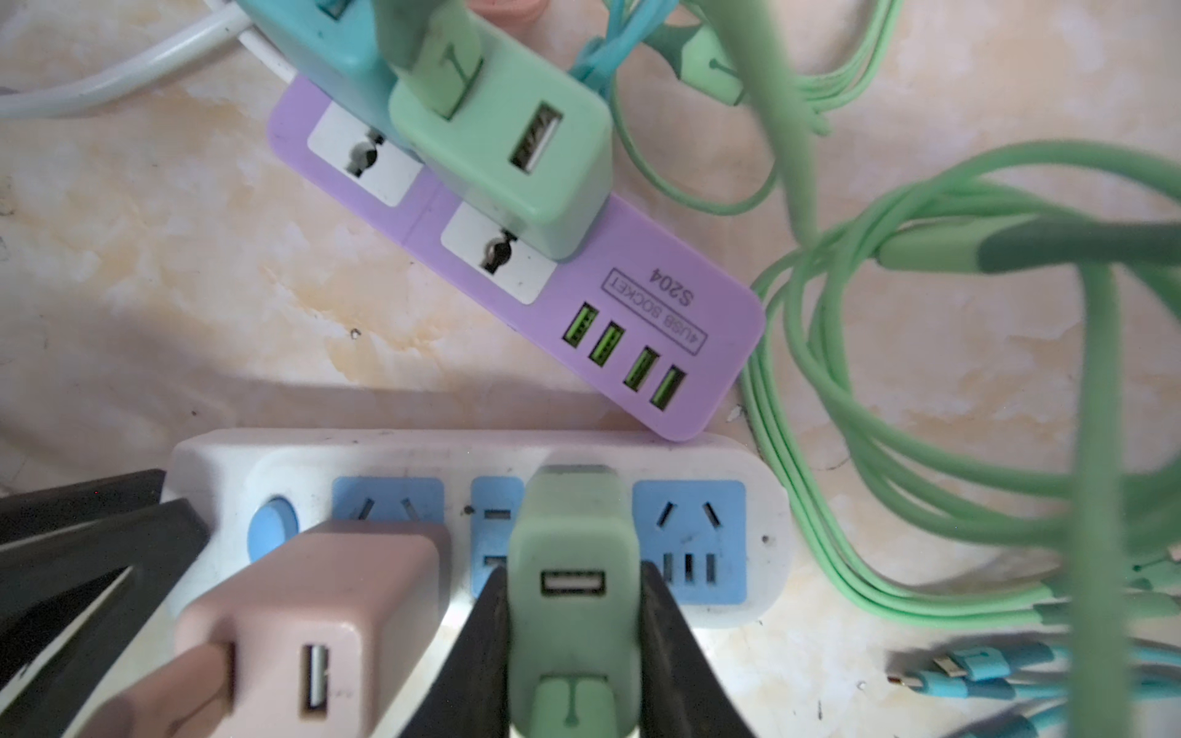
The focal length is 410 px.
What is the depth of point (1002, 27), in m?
0.154
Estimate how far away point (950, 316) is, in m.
0.151
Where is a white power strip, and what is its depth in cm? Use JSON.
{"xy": [231, 470], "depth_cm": 12.4}
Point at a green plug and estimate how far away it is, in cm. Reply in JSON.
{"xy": [428, 39], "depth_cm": 6.1}
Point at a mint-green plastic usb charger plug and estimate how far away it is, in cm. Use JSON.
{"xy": [572, 544], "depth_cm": 7.8}
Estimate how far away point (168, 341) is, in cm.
15.6
